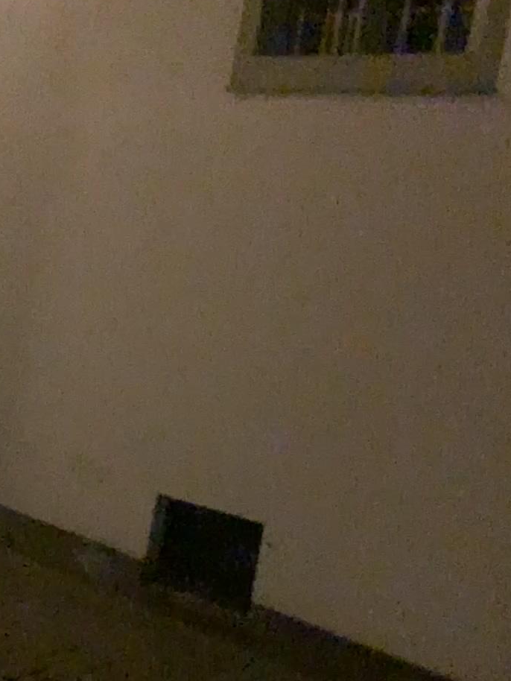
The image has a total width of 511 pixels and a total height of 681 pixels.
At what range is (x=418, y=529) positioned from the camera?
15.1 ft

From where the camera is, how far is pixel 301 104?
16.4 feet

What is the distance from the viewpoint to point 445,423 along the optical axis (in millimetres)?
4573

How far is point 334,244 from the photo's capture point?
193 inches

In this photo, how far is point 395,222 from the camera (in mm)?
4769

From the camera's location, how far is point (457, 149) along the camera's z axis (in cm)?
465

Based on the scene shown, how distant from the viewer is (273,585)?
4.98m

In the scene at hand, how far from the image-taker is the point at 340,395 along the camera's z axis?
4.85 m

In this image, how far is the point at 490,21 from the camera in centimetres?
459
